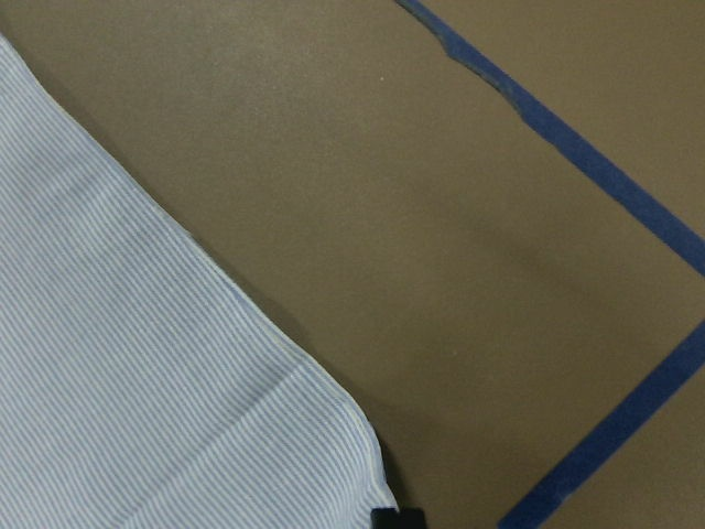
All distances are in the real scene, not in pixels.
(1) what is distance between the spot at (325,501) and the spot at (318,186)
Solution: about 120 mm
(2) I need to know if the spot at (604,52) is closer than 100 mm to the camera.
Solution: nope
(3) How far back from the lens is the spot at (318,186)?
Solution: about 208 mm
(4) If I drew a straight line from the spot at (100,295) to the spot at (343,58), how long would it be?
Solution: about 144 mm
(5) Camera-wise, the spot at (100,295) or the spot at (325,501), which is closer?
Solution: the spot at (325,501)
